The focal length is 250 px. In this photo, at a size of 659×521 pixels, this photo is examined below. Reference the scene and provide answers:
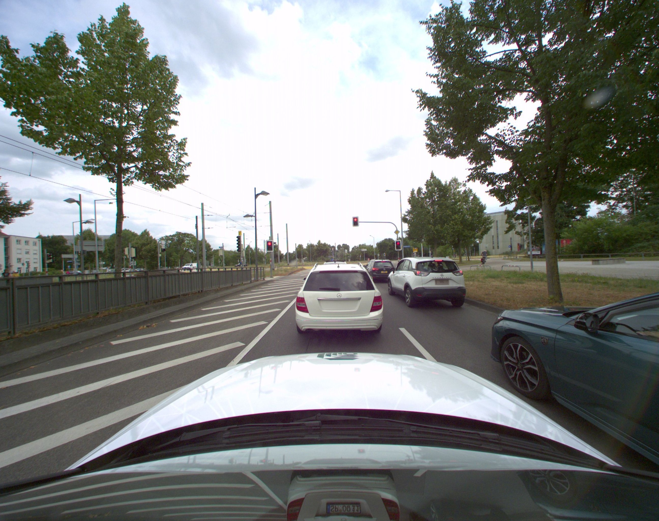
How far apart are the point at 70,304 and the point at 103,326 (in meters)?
0.73

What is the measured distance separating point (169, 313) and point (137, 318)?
783 millimetres

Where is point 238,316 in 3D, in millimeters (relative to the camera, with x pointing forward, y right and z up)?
(6749, -2615, -1560)

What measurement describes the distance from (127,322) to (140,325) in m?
0.27

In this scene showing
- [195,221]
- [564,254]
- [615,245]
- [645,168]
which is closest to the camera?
[645,168]

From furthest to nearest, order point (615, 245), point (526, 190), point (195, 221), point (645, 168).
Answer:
point (615, 245) > point (195, 221) > point (526, 190) > point (645, 168)

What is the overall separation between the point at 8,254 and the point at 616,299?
11811cm

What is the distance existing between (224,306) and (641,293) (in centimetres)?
896

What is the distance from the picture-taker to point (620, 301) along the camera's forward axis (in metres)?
2.02

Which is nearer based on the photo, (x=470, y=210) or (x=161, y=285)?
(x=161, y=285)

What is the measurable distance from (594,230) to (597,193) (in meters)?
44.1

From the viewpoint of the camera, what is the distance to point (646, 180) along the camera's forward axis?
572 centimetres

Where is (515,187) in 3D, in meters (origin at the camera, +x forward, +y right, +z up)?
(7.70, 5.65, 2.21)

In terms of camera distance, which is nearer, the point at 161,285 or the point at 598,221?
the point at 161,285

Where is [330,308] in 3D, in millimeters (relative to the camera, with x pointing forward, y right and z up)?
(4351, -67, -863)

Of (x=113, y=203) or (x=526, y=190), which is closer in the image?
(x=113, y=203)

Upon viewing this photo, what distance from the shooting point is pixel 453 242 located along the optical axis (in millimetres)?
36702

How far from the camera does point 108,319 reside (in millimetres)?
5569

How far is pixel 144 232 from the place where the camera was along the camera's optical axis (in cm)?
7019

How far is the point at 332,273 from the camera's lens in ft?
14.9

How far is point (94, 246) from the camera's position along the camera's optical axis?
29358mm

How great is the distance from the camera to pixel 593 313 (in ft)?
7.24

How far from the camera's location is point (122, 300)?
6148 millimetres
